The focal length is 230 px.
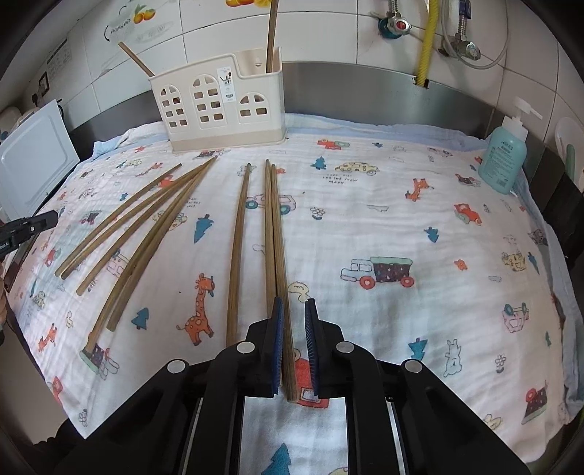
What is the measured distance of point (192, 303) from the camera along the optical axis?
14.8 centimetres

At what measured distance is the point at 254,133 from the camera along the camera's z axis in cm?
28.3

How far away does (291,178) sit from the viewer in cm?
23.5

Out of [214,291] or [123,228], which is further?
[123,228]

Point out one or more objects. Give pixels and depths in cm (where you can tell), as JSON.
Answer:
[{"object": "printed cloth", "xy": [365, 227], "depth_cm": 18.6}, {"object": "holder", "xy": [218, 106], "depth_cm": 24.7}, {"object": "soap bottle", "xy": [505, 160]}]

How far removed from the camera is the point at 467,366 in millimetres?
103

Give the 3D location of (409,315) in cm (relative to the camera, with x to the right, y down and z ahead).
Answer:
(7.9, 4.5, 13.1)

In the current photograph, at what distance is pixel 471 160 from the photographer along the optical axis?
27.9 centimetres

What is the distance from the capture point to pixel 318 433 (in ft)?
0.300

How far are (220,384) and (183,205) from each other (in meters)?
0.203

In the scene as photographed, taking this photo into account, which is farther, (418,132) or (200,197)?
(418,132)

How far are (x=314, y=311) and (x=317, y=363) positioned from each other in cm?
3.5

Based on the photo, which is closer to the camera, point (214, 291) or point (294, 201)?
point (214, 291)

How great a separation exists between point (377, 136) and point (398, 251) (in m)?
0.237

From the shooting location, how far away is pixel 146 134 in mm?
377

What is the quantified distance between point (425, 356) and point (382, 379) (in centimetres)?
7.4

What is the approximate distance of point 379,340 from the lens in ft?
0.408

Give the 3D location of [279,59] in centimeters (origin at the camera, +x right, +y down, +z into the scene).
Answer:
(-1.6, -24.7, 21.6)
